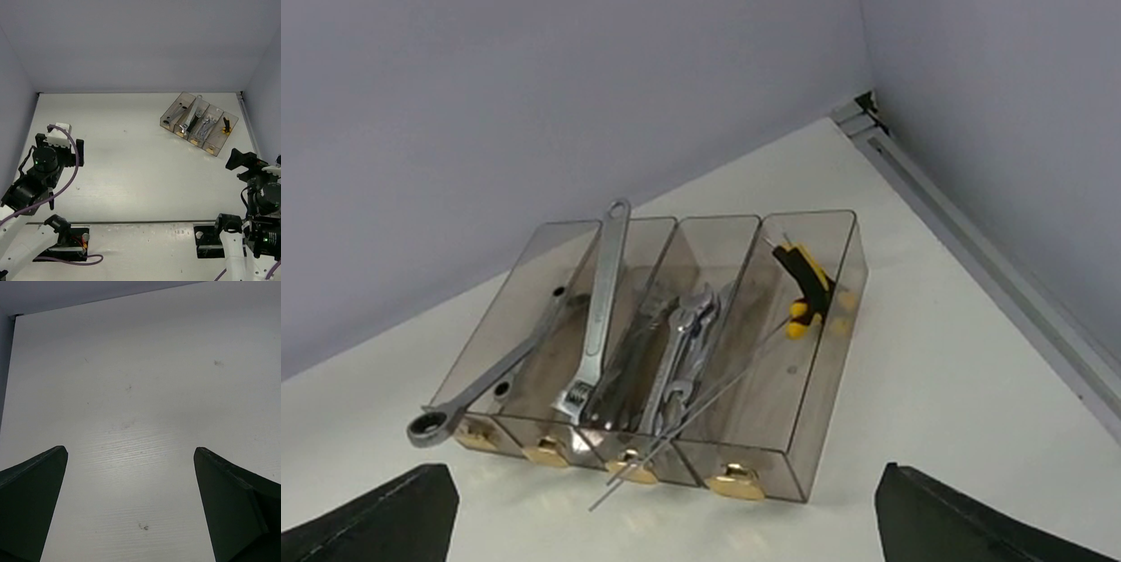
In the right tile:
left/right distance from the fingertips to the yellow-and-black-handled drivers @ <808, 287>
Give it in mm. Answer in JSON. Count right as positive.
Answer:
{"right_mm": 109}
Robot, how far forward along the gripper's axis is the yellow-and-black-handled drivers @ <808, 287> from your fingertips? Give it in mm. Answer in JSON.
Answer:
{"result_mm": 321}
